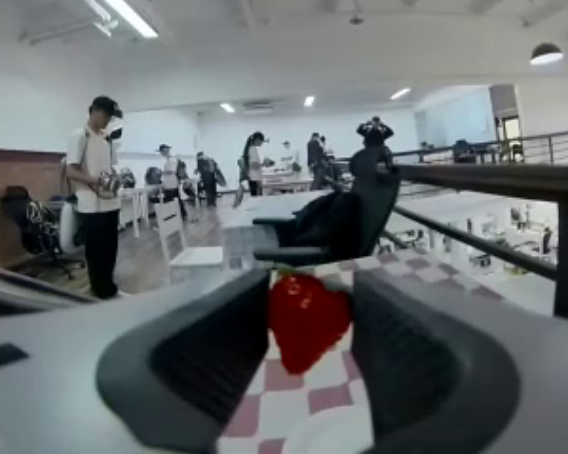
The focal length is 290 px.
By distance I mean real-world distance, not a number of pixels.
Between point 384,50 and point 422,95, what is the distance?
124.0 cm

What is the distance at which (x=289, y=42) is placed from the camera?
3.631 meters

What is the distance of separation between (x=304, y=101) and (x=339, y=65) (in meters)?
0.911

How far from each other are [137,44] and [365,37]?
11.922 feet

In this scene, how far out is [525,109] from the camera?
3794mm

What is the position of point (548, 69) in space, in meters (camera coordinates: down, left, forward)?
(-2.486, -4.887, 3.420)

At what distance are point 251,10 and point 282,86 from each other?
1195 millimetres

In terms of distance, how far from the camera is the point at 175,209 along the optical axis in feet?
7.335

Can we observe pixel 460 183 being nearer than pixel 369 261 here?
Yes

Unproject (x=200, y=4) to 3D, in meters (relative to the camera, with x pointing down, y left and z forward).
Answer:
(-2.868, 1.234, 3.012)

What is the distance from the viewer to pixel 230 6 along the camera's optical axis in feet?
10.380

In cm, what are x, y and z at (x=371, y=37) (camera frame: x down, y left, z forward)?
(-284.1, -134.0, 357.0)

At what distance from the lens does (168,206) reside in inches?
84.49

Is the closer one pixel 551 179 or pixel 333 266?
pixel 551 179

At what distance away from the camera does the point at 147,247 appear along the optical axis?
13.127 feet

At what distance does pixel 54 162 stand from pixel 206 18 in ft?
9.517

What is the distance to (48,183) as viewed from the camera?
10.307 feet

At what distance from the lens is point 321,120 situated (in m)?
4.562

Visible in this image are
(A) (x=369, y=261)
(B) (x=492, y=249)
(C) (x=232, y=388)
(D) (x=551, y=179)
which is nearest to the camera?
(C) (x=232, y=388)

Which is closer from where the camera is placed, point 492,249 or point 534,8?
point 492,249

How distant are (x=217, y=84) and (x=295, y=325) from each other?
172.76 inches

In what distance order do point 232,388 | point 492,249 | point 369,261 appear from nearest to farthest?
1. point 232,388
2. point 492,249
3. point 369,261

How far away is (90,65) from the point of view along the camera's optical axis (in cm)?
342.6
